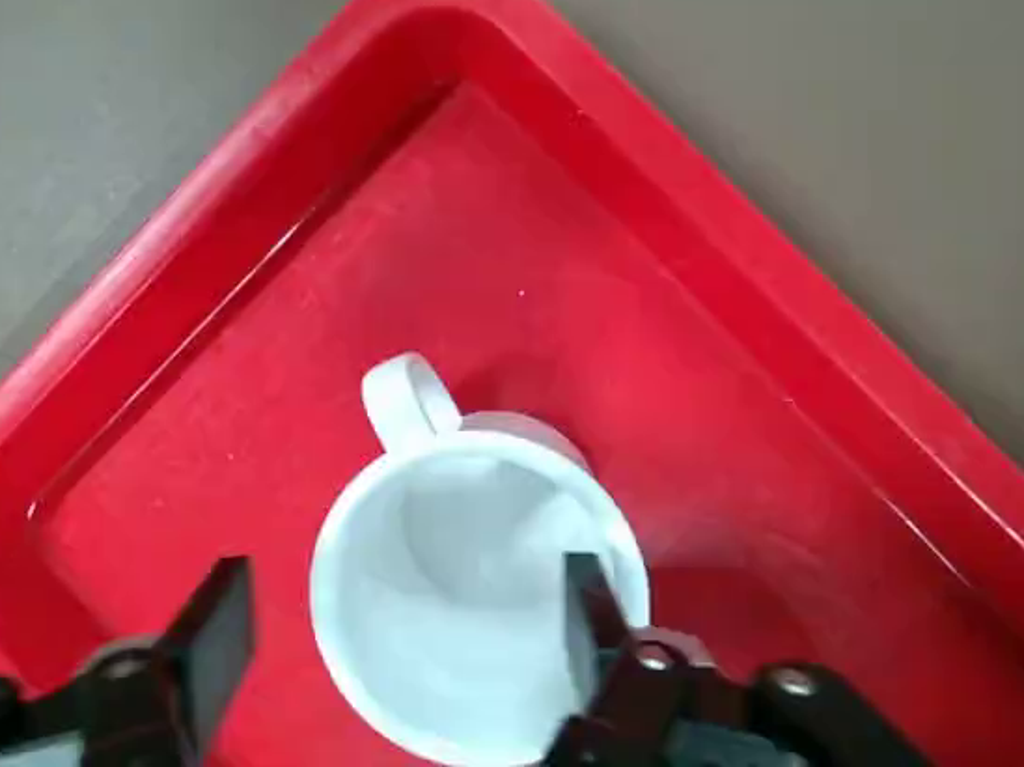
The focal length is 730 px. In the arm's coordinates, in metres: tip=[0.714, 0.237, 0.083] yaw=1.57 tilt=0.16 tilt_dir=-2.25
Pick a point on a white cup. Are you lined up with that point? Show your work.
White cup: at (478, 588)
Going straight down, the gripper lands at: (444, 511)
Offset right in the picture ≈ 0.010 m
Offset up in the picture ≈ -0.020 m
Picture right, in the arm's axes = (cos(yaw), sin(yaw)) = (cos(1.57), sin(1.57)) = (0.001, 1.000)
Picture up, in the arm's axes = (-sin(yaw), cos(yaw)) = (-1.000, 0.001)
Move = offset right × picture right + offset up × picture up = 0.010 × (0.001, 1.000) + (-0.020) × (-1.000, 0.001) = (0.020, 0.010) m
Goal = tip + move = (0.714, 0.237) + (0.020, 0.010) = (0.734, 0.247) m
Distance to move = √(0.020² + 0.010²) = 0.022 m
Lined up (within 0.02 m)? 0.022 ≥ 0.02, so no
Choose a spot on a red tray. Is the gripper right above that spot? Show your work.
Red tray: at (191, 357)
Going straight down, the gripper lands at: (444, 511)
Offset right in the picture ≈ -0.088 m
Offset up in the picture ≈ 0.042 m
Picture right, in the arm's axes = (cos(yaw), sin(yaw)) = (cos(1.57), sin(1.57)) = (0.001, 1.000)
Picture up, in the arm's axes = (-sin(yaw), cos(yaw)) = (-1.000, 0.001)
Move = offset right × picture right + offset up × picture up = -0.088 × (0.001, 1.000) + 0.042 × (-1.000, 0.001) = (-0.042, -0.088) m
Goal = tip + move = (0.714, 0.237) + (-0.042, -0.088) = (0.672, 0.149) m
Distance to move = √((-0.042)² + (-0.088)²) = 0.098 m
Lined up (within 0.02 m)? 0.098 ≥ 0.02, so no
